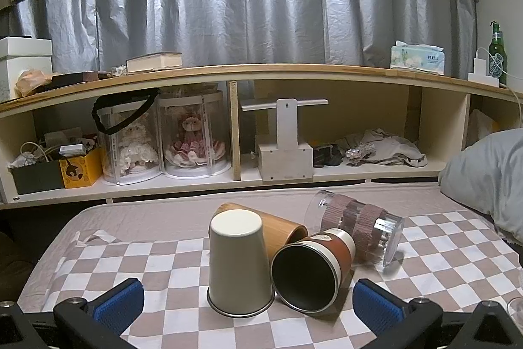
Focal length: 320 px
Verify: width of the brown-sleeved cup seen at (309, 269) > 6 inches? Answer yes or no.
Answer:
No.
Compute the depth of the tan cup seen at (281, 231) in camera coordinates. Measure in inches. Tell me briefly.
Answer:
Roughly 15 inches.
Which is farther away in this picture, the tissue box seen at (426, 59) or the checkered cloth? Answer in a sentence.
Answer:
The tissue box sits farther back.
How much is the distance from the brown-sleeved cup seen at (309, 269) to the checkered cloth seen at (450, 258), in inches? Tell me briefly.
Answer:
Around 10 inches.
